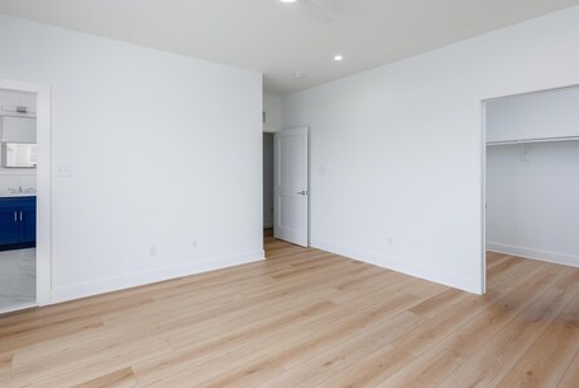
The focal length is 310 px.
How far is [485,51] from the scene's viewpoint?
3.19 meters

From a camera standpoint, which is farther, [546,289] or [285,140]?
[285,140]

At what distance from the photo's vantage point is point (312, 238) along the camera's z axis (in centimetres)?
552

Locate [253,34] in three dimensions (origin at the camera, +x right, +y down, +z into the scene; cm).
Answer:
(-38, -170, 319)

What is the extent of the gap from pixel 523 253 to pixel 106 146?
591cm

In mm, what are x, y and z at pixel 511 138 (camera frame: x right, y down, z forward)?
(3295, -849, 4574)

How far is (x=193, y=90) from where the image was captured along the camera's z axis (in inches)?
156

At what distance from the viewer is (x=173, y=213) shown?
393cm

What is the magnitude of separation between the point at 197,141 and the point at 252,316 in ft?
7.47

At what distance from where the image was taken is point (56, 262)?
322 cm

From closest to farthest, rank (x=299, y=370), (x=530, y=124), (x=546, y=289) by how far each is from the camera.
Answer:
1. (x=299, y=370)
2. (x=546, y=289)
3. (x=530, y=124)

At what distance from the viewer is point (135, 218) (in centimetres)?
366

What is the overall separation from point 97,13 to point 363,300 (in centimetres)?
377

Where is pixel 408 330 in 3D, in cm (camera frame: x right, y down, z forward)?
(100, 113, 272)

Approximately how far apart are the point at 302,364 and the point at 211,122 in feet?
10.1

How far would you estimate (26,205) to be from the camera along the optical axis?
5.29 metres

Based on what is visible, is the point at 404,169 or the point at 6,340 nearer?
the point at 6,340

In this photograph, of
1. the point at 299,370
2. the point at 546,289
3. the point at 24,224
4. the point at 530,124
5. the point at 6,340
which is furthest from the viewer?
the point at 24,224

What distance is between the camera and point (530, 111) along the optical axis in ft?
14.3

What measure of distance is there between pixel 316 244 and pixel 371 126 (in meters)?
2.21

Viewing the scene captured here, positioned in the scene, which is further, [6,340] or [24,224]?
[24,224]

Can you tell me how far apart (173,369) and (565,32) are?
4201mm

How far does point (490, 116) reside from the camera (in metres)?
4.79
